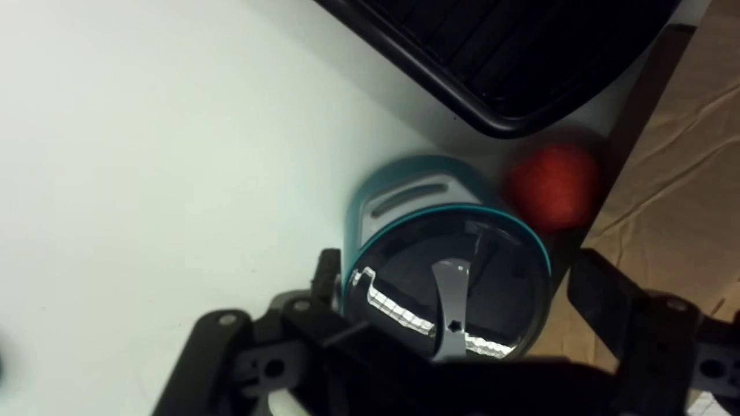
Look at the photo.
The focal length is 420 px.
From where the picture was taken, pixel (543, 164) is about 0.252 m away.
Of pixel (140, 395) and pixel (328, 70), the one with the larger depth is pixel (140, 395).
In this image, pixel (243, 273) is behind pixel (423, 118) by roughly 0.048 m.
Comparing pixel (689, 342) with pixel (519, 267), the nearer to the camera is pixel (689, 342).
